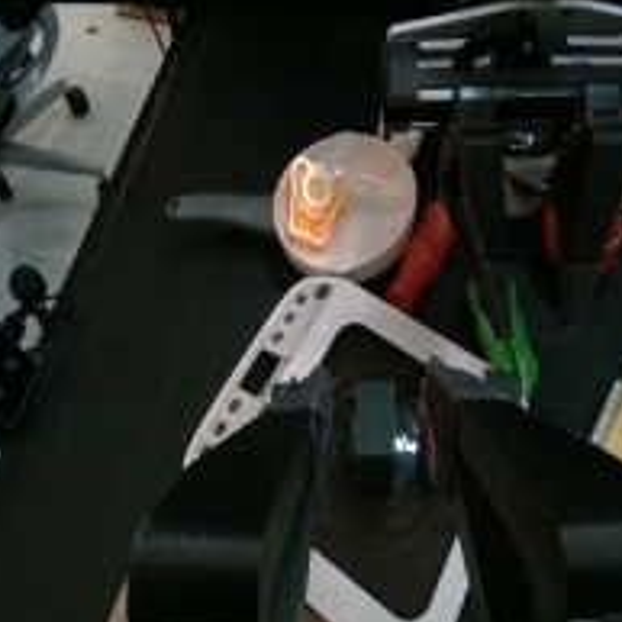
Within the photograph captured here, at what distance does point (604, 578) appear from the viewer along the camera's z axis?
6.7cm

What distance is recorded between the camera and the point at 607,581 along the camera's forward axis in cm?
6.7

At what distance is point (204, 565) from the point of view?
0.235 feet

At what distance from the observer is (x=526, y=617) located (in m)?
0.101

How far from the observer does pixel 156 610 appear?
0.071m
